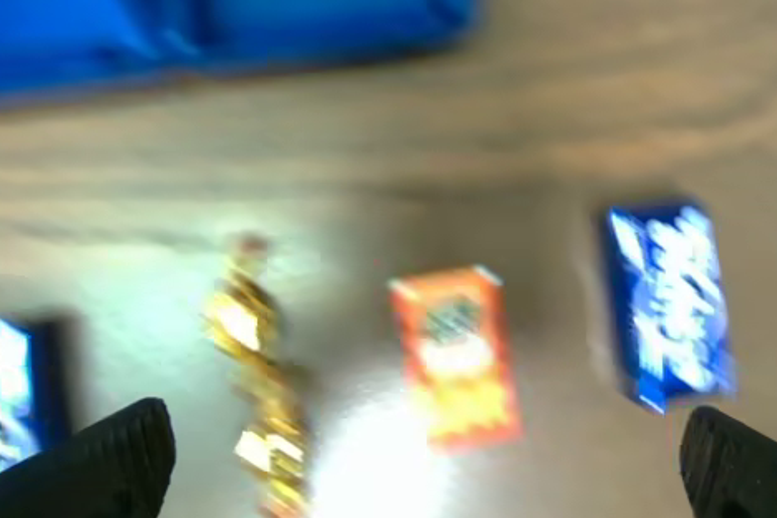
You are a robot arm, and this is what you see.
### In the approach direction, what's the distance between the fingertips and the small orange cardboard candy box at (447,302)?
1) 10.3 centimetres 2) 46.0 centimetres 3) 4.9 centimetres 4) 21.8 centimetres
1) 10.3 centimetres

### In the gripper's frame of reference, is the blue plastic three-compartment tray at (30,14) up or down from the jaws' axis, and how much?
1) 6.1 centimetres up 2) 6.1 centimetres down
1) 6.1 centimetres up

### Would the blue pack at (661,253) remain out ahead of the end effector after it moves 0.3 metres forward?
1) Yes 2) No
2) No

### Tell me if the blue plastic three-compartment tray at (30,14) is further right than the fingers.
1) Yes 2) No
2) No

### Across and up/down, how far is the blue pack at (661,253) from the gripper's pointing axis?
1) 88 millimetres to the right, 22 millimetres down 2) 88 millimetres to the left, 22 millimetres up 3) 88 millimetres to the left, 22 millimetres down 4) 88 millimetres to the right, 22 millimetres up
1) 88 millimetres to the right, 22 millimetres down

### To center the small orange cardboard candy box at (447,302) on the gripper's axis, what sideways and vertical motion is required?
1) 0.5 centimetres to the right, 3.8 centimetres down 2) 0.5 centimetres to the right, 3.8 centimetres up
1) 0.5 centimetres to the right, 3.8 centimetres down

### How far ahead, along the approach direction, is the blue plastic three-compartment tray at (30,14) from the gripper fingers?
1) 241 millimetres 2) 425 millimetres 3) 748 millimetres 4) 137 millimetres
4) 137 millimetres

